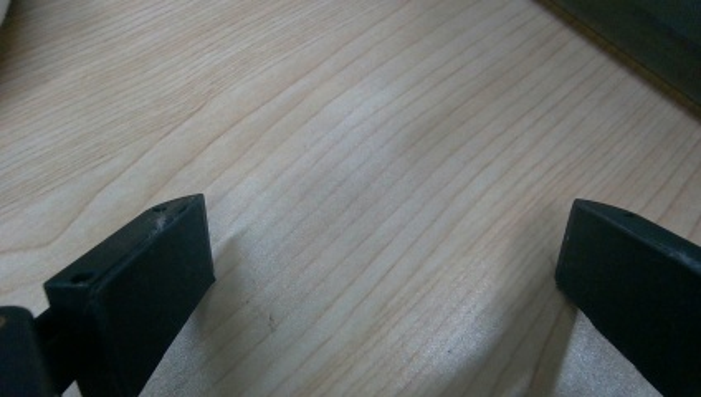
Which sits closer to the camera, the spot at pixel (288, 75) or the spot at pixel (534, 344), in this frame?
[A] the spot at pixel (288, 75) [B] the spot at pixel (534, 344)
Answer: [B]
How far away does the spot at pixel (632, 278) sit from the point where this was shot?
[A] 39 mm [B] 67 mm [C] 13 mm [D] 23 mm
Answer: [B]
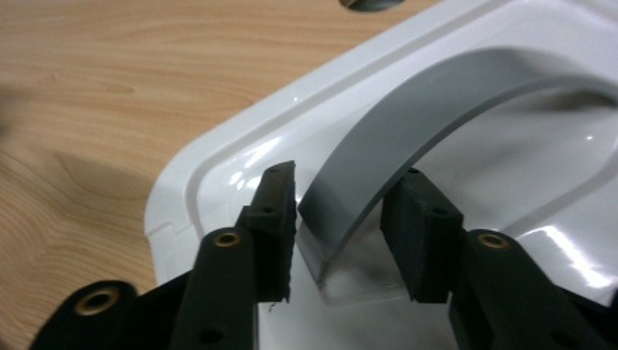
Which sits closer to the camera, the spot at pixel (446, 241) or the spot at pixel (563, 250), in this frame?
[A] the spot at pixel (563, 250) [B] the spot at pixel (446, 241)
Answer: [B]
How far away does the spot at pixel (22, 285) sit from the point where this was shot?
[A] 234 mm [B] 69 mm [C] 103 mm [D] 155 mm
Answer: [D]
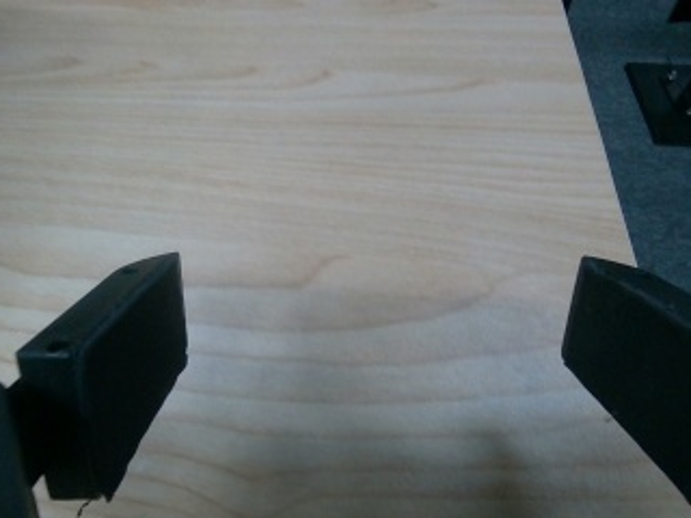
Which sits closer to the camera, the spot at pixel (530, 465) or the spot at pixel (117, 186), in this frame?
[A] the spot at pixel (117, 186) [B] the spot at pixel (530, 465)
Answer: [B]
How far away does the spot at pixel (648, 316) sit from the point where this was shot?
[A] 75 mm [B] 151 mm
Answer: [A]
